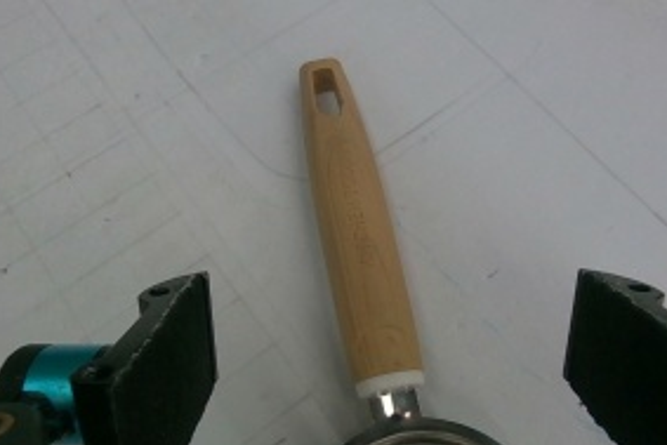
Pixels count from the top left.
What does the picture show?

A utensil with a wooden handle lies on a whitish surface between two black gripper fingers.

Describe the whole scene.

A kitchen-style utensil with a light wooden handle and a metal end lies on a whitish surface marked with faint lines. The handle has a hole at its top, and the metal part is cut off by the bottom edge of the photo. Two black gripper fingers are visible at the lower left and right, with a teal part beside the left one.

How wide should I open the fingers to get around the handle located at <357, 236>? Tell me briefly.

0.023 m, roughly.

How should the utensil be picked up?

Grip it across the wooden handle.

